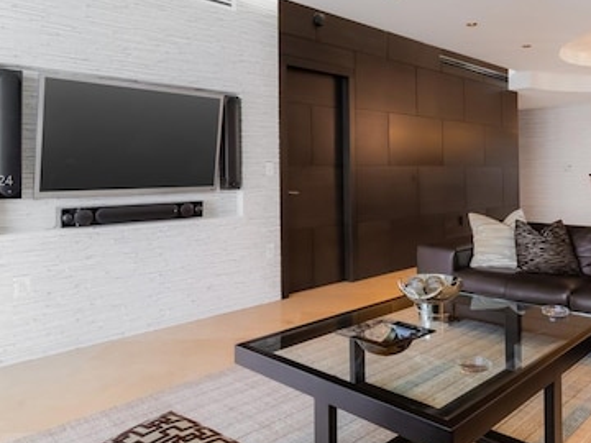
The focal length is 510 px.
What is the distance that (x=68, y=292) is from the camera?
3.63 metres

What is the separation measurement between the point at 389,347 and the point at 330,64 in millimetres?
3617

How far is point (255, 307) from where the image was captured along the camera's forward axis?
460 cm

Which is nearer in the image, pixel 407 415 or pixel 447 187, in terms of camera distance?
pixel 407 415

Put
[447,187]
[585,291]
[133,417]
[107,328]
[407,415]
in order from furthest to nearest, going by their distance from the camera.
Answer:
[447,187] > [107,328] > [585,291] > [133,417] > [407,415]

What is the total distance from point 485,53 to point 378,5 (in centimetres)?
254

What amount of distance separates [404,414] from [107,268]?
2808 millimetres

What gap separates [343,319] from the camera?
2615 millimetres

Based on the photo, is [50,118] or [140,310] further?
[140,310]

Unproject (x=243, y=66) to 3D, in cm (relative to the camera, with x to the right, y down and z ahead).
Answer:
(-45, -139, 445)

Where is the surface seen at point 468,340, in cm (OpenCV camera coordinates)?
(79, 54, 230)

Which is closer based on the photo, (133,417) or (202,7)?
(133,417)

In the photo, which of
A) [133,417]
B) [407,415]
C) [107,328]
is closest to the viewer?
[407,415]

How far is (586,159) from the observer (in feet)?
29.2

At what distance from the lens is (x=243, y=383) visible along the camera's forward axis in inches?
118

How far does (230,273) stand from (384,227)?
208 centimetres

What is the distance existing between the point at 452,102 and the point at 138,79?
4.32 m

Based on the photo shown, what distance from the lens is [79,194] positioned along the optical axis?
3.60 m

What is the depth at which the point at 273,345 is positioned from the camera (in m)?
2.22

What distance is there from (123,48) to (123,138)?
674 mm

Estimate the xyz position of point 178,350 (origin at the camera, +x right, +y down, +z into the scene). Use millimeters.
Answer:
(-790, 868, 3597)

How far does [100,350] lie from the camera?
144 inches

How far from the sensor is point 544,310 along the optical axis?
2626mm
